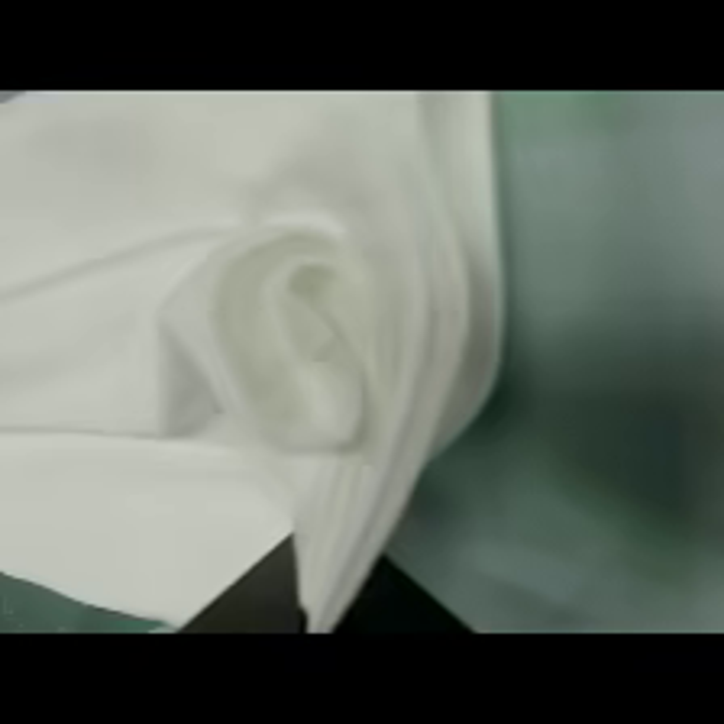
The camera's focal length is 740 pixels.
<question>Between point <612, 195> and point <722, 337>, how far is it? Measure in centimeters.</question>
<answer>3 cm.</answer>
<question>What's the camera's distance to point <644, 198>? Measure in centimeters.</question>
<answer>12 cm.</answer>
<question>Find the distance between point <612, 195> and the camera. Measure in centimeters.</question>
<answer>12 cm.</answer>
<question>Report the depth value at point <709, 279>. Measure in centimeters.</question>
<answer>12 cm.</answer>
